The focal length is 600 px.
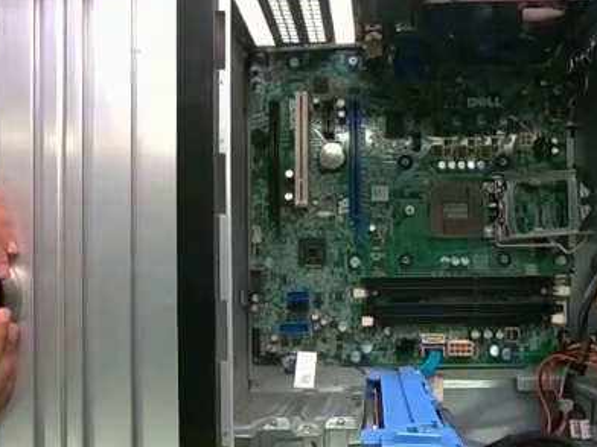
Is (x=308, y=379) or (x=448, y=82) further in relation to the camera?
(x=448, y=82)

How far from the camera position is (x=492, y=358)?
1.431 ft

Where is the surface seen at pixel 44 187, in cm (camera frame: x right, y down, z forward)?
(-20.1, -2.7, 51.3)

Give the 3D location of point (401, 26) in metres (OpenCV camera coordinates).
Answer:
(0.072, -0.135, 0.423)

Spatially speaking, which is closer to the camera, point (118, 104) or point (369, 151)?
point (369, 151)

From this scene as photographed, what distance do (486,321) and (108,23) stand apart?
38.3 cm

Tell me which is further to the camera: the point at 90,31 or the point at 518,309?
the point at 90,31

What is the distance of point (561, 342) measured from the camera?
426mm

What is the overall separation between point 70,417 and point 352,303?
24.6cm

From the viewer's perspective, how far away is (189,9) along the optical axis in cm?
32.8

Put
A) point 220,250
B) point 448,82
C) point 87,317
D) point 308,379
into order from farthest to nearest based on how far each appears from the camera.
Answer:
point 87,317 → point 448,82 → point 308,379 → point 220,250

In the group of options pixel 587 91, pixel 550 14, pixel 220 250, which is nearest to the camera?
pixel 220 250

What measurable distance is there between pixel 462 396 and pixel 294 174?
0.212 m

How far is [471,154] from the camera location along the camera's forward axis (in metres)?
0.455

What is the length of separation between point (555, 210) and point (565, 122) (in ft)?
0.224

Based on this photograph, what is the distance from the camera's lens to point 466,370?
447 mm

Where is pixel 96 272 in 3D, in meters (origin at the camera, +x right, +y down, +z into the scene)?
(-0.160, 0.041, 0.501)

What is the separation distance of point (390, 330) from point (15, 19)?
39.2 cm

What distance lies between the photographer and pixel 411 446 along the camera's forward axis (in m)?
0.130

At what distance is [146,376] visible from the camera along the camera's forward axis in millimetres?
488

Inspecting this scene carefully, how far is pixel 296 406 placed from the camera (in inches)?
14.63

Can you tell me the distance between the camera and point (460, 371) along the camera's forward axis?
0.447 meters

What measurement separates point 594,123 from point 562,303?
13.0 centimetres
